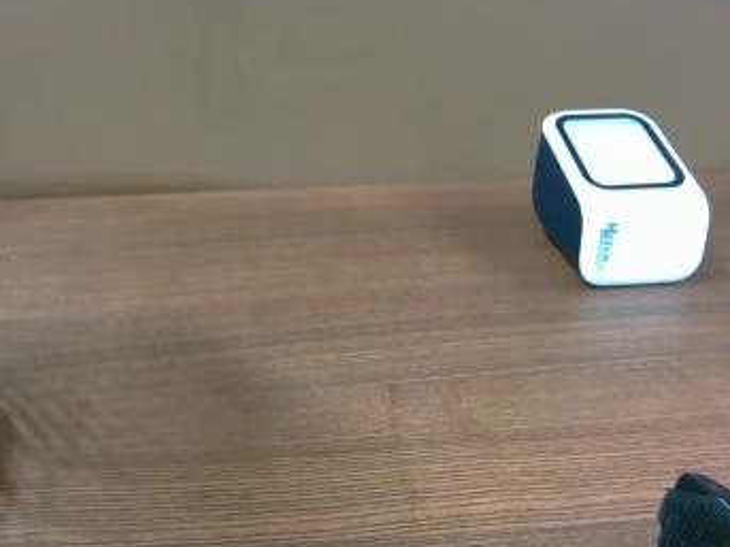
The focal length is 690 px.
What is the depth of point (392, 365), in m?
0.403
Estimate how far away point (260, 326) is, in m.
0.438
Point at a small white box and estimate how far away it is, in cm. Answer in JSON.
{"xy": [620, 205], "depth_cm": 45.0}
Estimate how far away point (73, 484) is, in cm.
32.6
